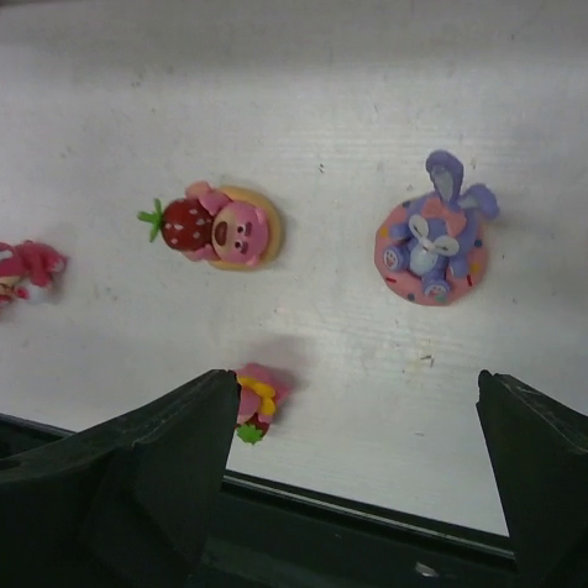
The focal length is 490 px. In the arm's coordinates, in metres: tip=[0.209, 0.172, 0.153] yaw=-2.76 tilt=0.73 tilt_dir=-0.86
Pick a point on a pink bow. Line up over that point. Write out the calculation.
Pink bow: pixel (434, 209)
Going straight down, the gripper lands at: (417, 287)
Gap right in the image ≈ 0.013 m
Gap up in the image ≈ 0.043 m
Image right, in the arm's axes = (cos(yaw), sin(yaw)) = (cos(-2.76), sin(-2.76)) = (-0.928, -0.372)
Image up, in the arm's axes = (-sin(yaw), cos(yaw)) = (0.372, -0.928)
Move = gap right · image right + gap up · image up = 0.013 · (-0.928, -0.372) + 0.043 · (0.372, -0.928) = (0.004, -0.045) m
New position = tip + move = (0.209, 0.172) + (0.004, -0.045) = (0.213, 0.127) m
Length of the move = √(0.004² + (-0.045)²) = 0.045 m
Lined up before the move (within 0.02 m)? 0.045 ≥ 0.02, so no
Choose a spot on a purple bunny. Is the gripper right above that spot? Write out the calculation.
Purple bunny: pixel (437, 235)
Going straight down, the gripper lands at: (417, 287)
Gap right in the image ≈ 0.014 m
Gap up in the image ≈ 0.031 m
Image right, in the arm's axes = (cos(yaw), sin(yaw)) = (cos(-2.76), sin(-2.76)) = (-0.928, -0.372)
Image up, in the arm's axes = (-sin(yaw), cos(yaw)) = (0.372, -0.928)
Move = gap right · image right + gap up · image up = 0.014 · (-0.928, -0.372) + 0.031 · (0.372, -0.928) = (-0.001, -0.034) m
New position = tip + move = (0.209, 0.172) + (-0.001, -0.034) = (0.208, 0.138) m
Length of the move = √((-0.001)² + (-0.034)²) = 0.034 m
Lined up (within 0.02 m)? 0.034 ≥ 0.02, so no
